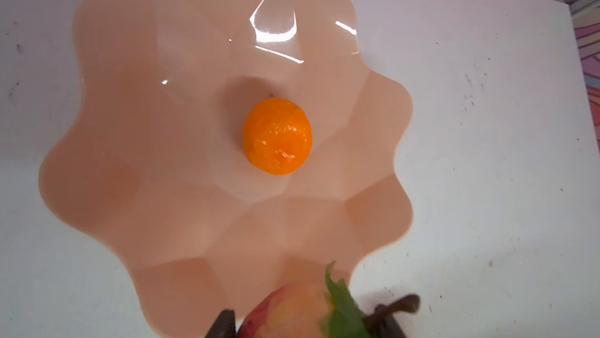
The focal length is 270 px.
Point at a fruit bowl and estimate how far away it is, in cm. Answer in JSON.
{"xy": [215, 231], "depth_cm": 21.2}
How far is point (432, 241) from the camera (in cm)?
31.3
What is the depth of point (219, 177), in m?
0.229
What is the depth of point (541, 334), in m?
0.358
